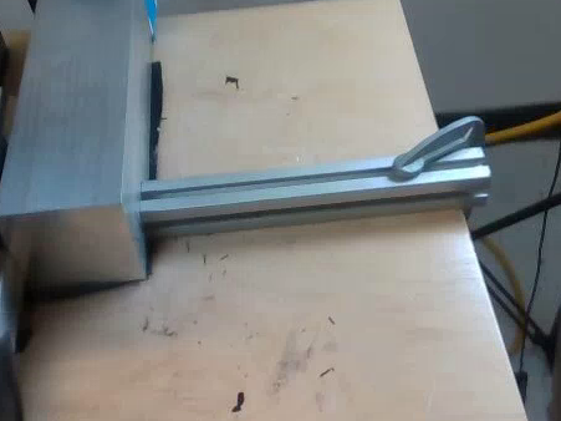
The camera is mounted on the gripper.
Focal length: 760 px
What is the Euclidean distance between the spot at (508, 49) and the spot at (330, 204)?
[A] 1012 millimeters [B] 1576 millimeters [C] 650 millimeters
A
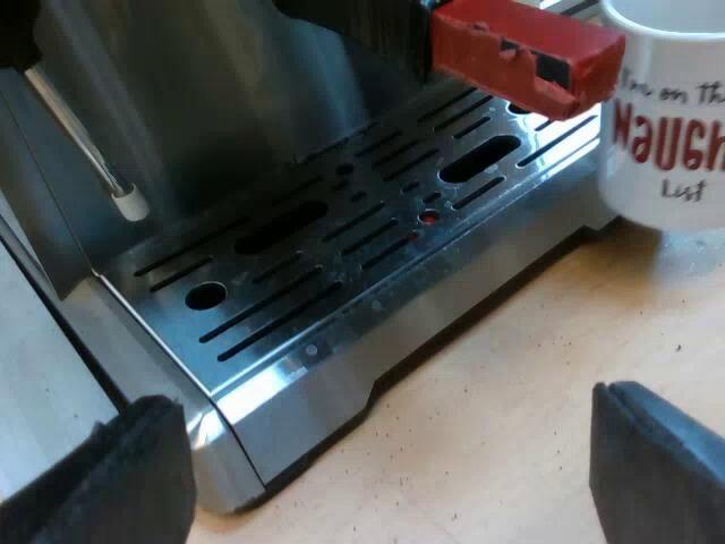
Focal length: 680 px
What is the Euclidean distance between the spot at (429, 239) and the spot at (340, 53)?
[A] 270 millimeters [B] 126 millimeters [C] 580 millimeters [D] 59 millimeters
B
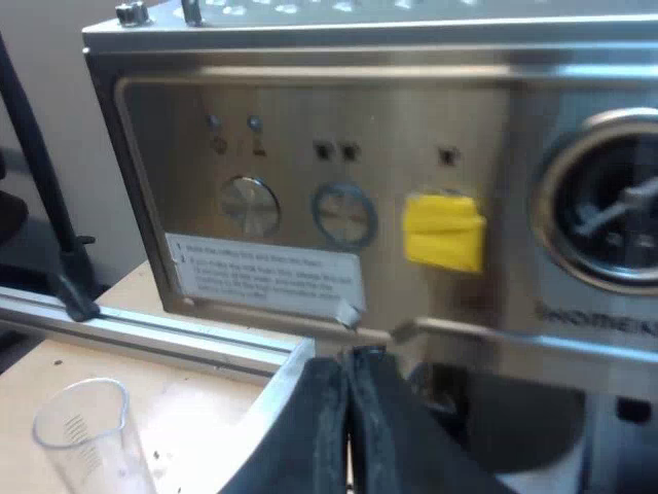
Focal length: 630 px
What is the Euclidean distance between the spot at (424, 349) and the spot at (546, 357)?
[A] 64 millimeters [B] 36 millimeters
B
